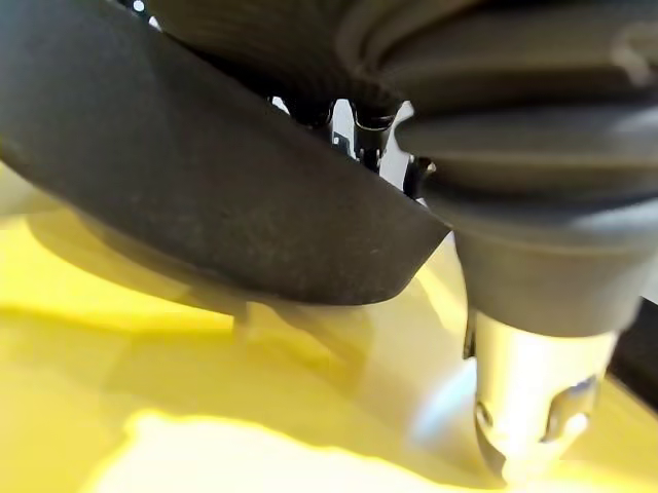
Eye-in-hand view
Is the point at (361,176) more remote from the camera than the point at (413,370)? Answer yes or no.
No.
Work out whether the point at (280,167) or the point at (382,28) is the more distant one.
The point at (280,167).
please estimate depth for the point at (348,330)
12.9 centimeters.
